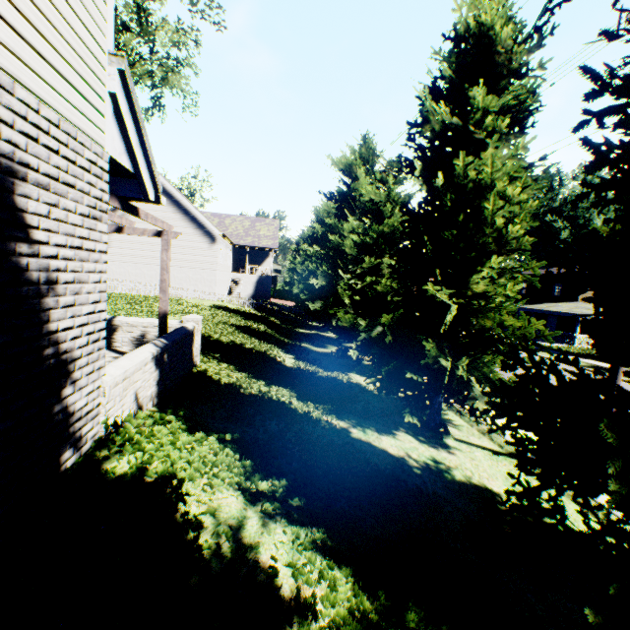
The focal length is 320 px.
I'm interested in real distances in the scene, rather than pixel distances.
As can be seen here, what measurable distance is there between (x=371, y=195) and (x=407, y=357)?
7293mm

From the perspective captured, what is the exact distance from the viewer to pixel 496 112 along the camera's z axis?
7.28m

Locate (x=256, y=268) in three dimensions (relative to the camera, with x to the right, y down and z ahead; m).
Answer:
(-7.26, -5.79, 39.03)

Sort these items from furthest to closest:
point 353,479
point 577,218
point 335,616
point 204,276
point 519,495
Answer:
point 577,218, point 204,276, point 353,479, point 519,495, point 335,616

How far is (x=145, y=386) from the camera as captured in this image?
521 centimetres

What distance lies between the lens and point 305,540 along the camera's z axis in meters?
3.35

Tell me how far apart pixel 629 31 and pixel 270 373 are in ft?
33.9

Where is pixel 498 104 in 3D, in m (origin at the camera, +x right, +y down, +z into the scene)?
(4.12, -4.72, 7.07)

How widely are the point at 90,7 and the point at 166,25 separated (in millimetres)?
23022

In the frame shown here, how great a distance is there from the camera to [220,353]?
38.2 feet

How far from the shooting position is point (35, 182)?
2.62 meters

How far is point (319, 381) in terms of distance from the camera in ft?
36.7

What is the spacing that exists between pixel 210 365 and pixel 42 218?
7807 mm

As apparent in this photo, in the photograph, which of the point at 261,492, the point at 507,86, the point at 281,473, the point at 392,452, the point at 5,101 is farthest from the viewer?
the point at 507,86

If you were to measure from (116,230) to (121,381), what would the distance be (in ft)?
12.7

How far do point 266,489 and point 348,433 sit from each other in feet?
11.0

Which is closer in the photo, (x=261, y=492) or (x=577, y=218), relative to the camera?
(x=261, y=492)

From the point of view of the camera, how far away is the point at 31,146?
100 inches

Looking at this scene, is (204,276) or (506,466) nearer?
(506,466)

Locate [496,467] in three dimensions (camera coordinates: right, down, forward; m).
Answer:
(4.02, 3.37, 6.98)

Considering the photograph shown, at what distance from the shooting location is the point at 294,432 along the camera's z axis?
6312mm

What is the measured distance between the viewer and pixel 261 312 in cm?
2648

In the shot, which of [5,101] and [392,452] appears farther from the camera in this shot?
[392,452]
